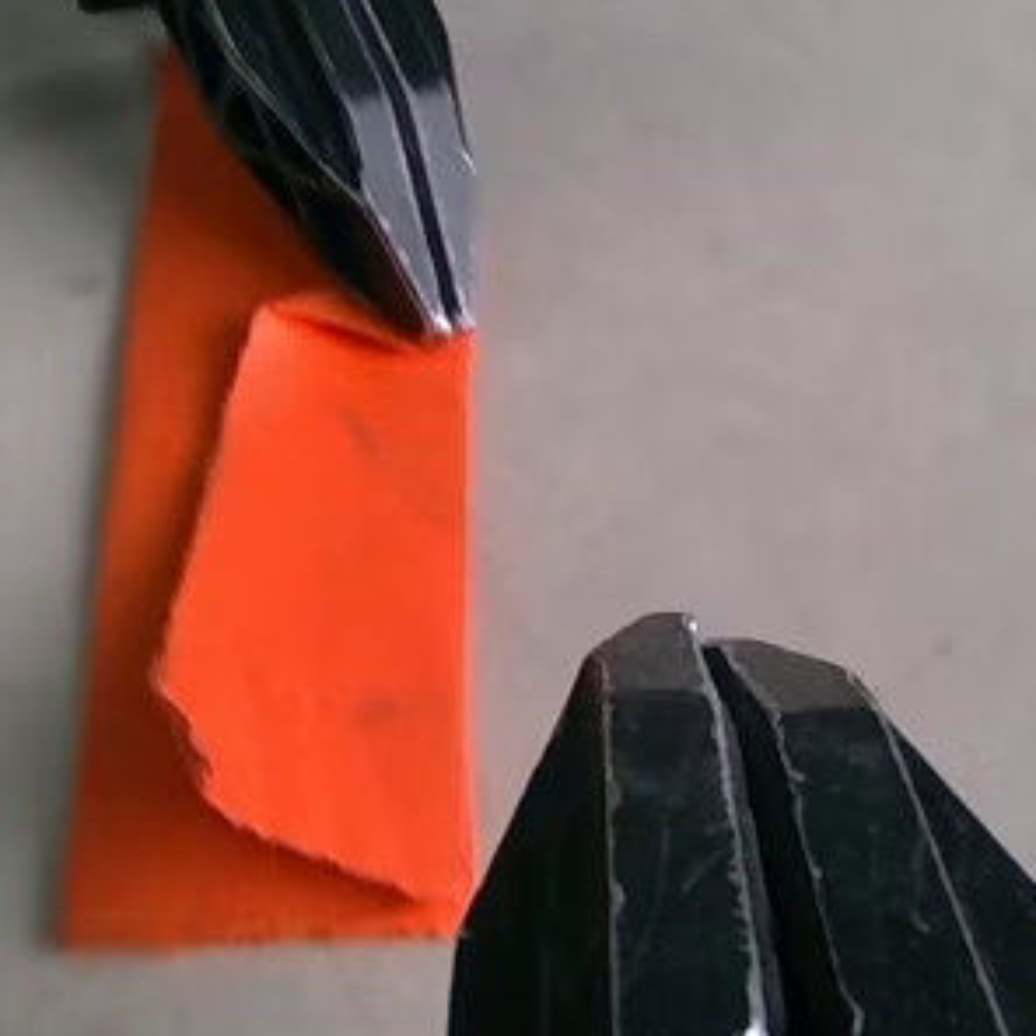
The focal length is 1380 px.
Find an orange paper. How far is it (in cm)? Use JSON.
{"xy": [278, 775], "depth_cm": 14.3}
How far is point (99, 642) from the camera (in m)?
0.15
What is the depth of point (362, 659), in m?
0.15
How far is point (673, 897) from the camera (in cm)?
6.5
